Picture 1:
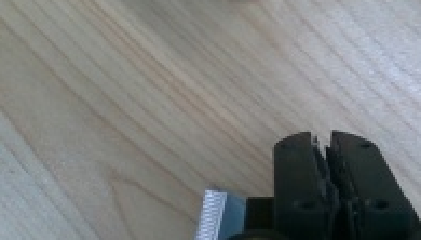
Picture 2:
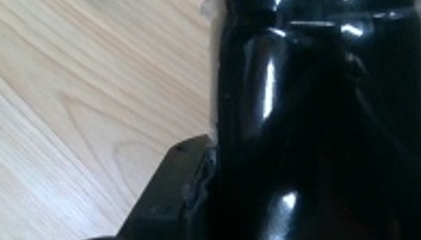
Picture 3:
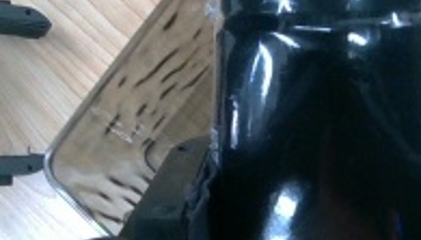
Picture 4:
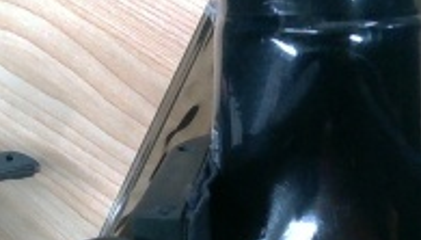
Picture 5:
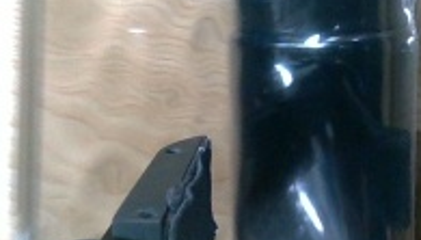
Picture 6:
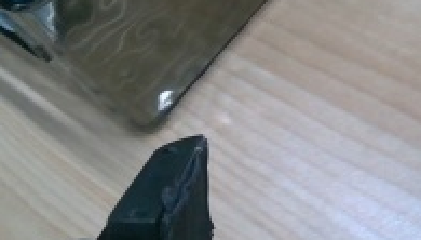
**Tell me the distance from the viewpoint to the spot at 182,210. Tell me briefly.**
Depth: 8.0 cm.

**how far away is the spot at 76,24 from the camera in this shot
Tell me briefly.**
Roughly 15.7 cm.

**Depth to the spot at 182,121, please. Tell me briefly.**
19.9 cm or so.

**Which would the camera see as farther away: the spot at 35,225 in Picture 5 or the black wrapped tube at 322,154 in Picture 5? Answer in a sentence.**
The spot at 35,225 in Picture 5 is deeper.

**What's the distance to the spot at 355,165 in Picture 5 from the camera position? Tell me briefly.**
7.5 cm.

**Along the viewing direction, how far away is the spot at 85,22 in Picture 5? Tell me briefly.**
17.6 cm from the camera.

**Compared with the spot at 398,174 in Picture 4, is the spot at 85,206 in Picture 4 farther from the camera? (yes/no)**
yes

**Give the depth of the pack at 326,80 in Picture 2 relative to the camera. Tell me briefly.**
Somewhere near 7.3 cm.

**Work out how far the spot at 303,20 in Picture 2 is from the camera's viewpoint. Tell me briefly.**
Looks like 7.4 cm.

